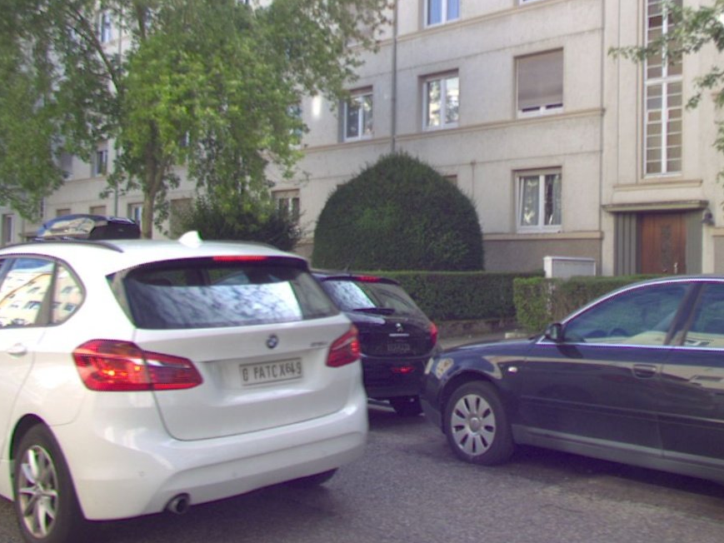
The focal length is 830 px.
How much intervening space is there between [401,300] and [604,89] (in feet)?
57.5

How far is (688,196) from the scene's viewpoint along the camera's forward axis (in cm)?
1847

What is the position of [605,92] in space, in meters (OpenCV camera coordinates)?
(6.05, -4.34, 20.05)

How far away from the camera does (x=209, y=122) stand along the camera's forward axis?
15824 mm

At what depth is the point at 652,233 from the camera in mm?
19630

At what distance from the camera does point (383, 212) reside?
17309 millimetres

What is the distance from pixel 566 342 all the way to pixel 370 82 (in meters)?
21.6

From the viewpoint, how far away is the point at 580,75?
806 inches

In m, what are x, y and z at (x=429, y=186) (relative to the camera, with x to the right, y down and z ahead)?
(1.49, -1.81, 17.87)

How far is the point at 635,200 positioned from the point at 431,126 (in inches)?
285

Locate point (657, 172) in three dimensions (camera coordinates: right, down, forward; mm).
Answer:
(7152, -2308, 19443)

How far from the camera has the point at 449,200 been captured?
59.1 feet

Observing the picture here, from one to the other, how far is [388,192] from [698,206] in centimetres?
696

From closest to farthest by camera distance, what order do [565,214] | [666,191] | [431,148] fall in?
[666,191], [565,214], [431,148]

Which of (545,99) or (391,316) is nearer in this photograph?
(391,316)

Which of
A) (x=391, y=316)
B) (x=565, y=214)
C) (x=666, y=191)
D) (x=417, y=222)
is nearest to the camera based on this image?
(x=391, y=316)

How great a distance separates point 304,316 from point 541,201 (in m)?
18.2

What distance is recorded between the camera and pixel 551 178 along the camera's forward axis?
21.6 meters

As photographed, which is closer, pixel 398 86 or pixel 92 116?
pixel 92 116

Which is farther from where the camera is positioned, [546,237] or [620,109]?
[546,237]

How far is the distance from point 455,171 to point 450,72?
2.90 m

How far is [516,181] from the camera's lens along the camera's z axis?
2222cm

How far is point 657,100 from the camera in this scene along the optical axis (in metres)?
21.1
